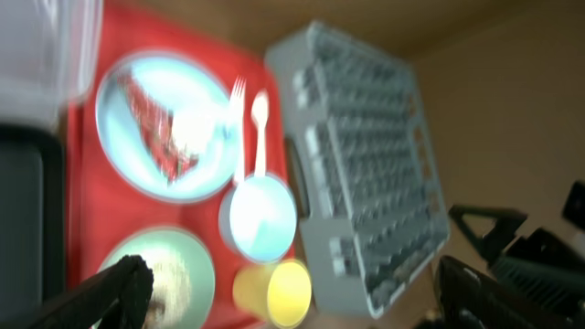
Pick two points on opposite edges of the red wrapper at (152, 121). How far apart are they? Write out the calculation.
Actual size ≈ 12.9 cm
Opposite edges: (126, 74), (183, 174)
Apparent size = √((183 − 126)² + (174 − 74)²) = 115 px
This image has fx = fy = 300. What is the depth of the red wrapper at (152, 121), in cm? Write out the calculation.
Distance = focal length × actual size / apparent size = 300 × 12.9 / 115 = 33.7 cm
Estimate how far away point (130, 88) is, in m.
0.328
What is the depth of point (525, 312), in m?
0.060
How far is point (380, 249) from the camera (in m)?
0.638
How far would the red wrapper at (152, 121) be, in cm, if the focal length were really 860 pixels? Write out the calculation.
Distance = focal length × actual size / apparent size = 860 × 12.9 / 115 = 96.5 cm
